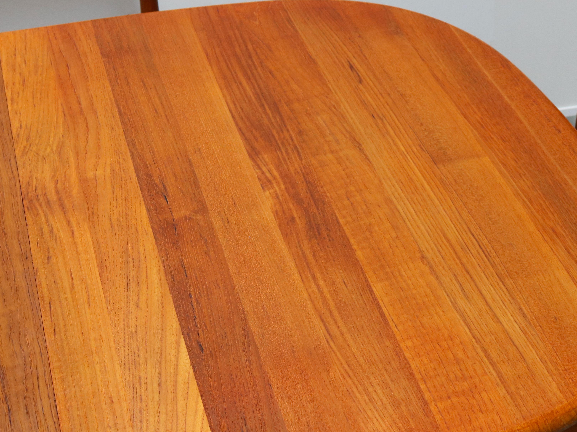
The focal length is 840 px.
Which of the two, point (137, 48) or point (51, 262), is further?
point (137, 48)

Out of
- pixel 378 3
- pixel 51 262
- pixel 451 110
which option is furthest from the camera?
pixel 378 3

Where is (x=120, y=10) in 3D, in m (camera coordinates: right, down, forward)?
(-0.41, -0.50, 2.01)

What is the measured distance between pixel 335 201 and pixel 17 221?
0.38 meters

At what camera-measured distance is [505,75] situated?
121 cm

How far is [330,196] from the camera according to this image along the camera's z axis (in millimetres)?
1013

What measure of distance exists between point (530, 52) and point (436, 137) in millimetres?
1423

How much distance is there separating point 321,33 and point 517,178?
408 millimetres

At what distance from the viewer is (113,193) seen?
101 centimetres

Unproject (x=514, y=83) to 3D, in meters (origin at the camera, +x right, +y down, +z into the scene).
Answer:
(0.31, -0.18, 1.19)

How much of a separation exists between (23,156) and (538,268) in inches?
25.0

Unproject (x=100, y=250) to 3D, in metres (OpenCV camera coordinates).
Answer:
(-0.21, 0.04, 0.94)

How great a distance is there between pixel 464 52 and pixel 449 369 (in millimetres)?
585

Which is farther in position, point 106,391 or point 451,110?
point 451,110

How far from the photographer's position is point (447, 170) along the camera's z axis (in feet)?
3.45

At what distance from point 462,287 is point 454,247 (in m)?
0.06

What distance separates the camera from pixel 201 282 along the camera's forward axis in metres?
0.90

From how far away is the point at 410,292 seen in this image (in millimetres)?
902

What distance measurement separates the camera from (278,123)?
1114mm

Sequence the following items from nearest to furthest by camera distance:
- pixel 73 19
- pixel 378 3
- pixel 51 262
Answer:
pixel 51 262 < pixel 378 3 < pixel 73 19

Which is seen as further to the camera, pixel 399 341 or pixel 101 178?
pixel 101 178

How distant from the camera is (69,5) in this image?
1.98 m

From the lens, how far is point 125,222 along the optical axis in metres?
0.97
